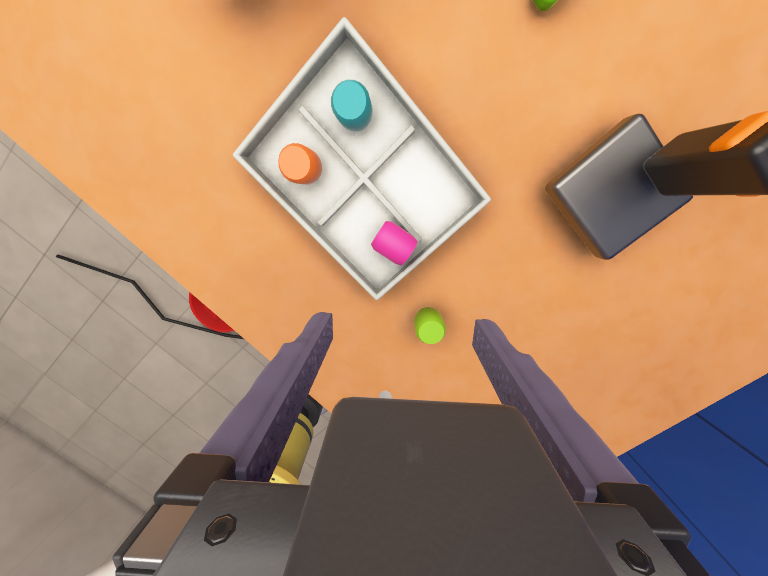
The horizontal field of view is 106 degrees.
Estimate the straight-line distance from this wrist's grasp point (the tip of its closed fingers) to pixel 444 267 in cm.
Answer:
28.0

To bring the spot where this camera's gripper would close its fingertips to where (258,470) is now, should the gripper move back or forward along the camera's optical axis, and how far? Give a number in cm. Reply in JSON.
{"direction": "back", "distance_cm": 8.9}

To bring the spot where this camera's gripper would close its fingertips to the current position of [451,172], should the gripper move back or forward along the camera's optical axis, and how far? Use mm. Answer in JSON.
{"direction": "forward", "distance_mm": 206}

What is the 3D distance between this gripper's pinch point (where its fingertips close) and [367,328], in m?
0.303

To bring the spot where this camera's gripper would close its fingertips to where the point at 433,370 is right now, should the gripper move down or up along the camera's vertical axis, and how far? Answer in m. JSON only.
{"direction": "down", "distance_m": 0.114}

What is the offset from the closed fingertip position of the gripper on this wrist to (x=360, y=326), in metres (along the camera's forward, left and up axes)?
(0.297, 0.049, -0.038)

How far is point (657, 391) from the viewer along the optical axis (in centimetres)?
47.9

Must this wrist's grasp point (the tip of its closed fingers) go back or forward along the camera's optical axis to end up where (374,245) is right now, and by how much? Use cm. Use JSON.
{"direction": "forward", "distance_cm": 20.2}

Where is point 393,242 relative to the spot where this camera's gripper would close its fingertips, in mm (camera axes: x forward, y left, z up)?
(193, -1, 80)

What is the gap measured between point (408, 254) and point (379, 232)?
0.046 meters

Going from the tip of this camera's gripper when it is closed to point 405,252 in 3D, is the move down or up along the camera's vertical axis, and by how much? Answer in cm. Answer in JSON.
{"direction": "up", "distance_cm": 6.8}

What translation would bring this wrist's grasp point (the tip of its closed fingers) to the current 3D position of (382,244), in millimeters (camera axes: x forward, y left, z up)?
(195, 13, 78)

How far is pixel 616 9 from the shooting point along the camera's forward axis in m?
0.331

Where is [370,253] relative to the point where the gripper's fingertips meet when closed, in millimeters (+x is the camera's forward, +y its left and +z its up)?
(242, 30, 73)

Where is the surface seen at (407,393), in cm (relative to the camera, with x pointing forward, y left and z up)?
(49.8, -4.1, -18.2)

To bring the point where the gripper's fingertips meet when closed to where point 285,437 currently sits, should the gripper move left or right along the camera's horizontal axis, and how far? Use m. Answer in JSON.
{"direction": "left", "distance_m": 0.043}

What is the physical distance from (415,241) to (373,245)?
5.4 cm

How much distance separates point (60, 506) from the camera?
1.537 metres

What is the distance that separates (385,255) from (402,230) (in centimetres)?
3.9

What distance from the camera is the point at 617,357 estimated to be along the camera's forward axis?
46.3 centimetres
